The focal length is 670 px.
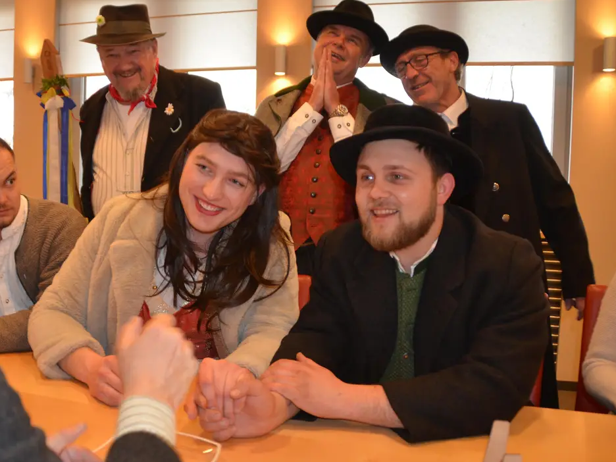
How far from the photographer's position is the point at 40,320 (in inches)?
71.1

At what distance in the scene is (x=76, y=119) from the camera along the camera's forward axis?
3.57m

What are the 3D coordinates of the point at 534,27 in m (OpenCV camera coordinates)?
(1.67, -1.52, 5.19)

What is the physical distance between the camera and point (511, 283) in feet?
5.52

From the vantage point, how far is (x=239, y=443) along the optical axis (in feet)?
4.37

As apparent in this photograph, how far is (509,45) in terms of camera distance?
5211 millimetres

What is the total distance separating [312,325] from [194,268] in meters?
0.43

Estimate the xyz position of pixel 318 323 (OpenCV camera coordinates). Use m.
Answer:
(0.03, 0.24, 1.77)

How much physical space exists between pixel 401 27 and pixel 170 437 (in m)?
4.95

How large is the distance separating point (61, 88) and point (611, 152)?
3.87m

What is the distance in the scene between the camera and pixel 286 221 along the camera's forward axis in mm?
2220

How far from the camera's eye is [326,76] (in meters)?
2.70

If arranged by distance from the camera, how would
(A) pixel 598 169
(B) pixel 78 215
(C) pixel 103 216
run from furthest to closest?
(A) pixel 598 169 → (B) pixel 78 215 → (C) pixel 103 216

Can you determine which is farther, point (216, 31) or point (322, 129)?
point (216, 31)

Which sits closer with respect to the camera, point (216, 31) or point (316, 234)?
point (316, 234)

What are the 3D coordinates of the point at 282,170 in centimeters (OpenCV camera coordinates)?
(-11, -25, 273)

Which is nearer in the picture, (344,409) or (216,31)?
(344,409)

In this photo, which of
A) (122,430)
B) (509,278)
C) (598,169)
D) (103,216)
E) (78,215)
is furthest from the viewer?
(598,169)

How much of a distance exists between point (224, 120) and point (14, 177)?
101 cm

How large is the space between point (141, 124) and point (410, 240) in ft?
6.17

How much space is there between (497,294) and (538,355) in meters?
0.16

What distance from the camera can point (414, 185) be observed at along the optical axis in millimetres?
1826

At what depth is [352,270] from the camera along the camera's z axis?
1.84 meters
